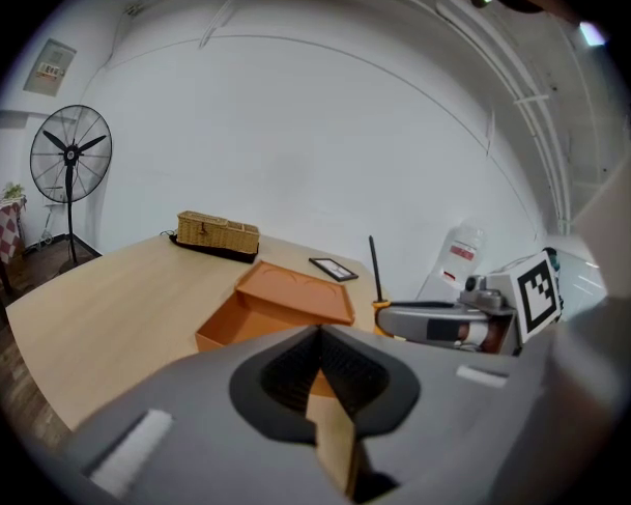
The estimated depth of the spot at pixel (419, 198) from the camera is 95 cm.
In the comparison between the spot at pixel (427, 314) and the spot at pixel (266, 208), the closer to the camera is the spot at pixel (427, 314).
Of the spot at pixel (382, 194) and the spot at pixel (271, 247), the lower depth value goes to the spot at pixel (271, 247).
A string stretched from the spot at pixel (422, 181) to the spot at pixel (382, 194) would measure 34 cm.
